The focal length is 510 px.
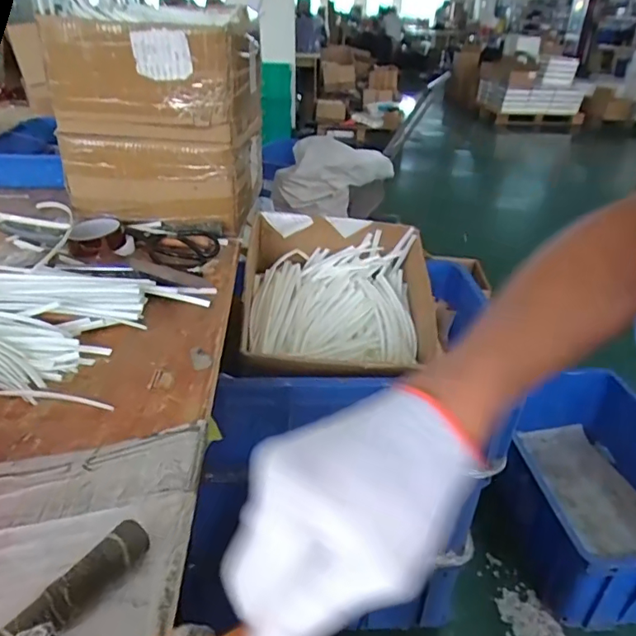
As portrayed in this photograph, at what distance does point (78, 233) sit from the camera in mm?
904

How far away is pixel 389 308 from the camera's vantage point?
1.02 m

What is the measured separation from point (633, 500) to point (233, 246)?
1.38m

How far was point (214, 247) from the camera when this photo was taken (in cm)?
96.1

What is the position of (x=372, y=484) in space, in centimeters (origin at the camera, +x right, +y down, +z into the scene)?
(2.4, 7.3, 22.7)

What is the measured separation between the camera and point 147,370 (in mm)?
626

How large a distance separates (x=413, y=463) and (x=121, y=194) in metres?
0.94

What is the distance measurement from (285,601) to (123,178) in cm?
94.4

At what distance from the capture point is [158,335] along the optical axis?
69.7 centimetres

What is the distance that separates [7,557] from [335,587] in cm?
31.6

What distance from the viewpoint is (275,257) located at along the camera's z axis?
3.631 ft

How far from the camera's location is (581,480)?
1.54 metres

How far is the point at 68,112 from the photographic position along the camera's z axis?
1.00 meters

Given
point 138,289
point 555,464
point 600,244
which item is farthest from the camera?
point 555,464

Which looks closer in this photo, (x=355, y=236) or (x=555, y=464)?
(x=355, y=236)

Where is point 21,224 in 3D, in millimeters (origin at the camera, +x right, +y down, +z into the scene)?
(-596, -188, 1033)

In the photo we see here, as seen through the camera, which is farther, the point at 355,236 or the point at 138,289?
the point at 355,236

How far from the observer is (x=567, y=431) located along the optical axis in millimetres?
1683

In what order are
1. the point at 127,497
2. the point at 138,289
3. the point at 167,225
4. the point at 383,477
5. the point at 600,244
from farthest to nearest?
the point at 167,225 > the point at 138,289 > the point at 127,497 > the point at 600,244 > the point at 383,477

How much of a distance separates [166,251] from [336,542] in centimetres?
80.3

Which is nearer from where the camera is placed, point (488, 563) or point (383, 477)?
point (383, 477)

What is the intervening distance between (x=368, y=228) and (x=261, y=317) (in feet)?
0.98

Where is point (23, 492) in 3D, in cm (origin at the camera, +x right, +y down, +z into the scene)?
(-26.1, 15.5, 46.1)
